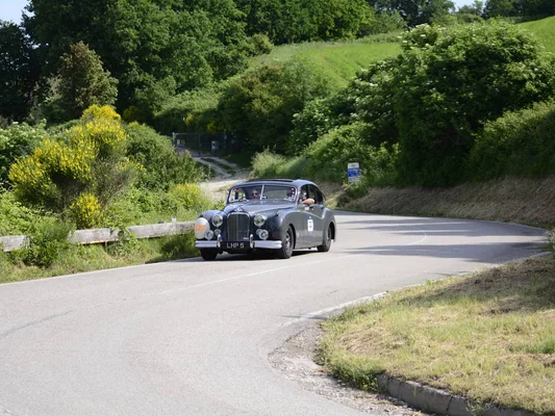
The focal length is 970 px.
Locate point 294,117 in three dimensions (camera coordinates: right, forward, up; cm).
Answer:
(123, 7219, 675)

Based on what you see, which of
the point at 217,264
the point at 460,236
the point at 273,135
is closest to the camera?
the point at 217,264

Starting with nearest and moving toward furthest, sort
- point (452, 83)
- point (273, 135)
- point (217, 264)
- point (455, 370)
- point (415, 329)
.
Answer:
1. point (455, 370)
2. point (415, 329)
3. point (217, 264)
4. point (452, 83)
5. point (273, 135)

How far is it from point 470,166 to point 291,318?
3212 cm

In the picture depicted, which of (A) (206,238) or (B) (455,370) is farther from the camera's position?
(A) (206,238)

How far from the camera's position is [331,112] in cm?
7008

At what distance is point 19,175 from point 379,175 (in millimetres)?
33040

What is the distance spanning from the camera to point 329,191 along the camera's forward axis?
56074 mm

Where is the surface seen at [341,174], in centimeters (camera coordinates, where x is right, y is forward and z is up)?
(370, 5683, 197)

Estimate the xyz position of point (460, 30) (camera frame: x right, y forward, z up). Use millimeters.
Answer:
(8496, 45188, 8230)

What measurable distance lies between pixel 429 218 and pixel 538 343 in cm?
2961

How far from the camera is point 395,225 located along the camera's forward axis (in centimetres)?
3308

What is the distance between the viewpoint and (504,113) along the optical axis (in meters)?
41.6

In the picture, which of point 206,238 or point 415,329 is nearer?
point 415,329

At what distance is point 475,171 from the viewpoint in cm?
4285

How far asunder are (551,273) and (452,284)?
4.42 feet

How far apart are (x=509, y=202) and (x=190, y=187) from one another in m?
14.7

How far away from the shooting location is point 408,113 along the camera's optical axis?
44617 millimetres

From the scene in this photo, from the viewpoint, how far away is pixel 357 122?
63.2 m

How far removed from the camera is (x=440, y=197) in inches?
1735

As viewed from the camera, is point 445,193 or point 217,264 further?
point 445,193

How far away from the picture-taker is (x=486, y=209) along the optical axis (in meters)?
38.9

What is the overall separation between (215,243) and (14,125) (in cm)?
2041
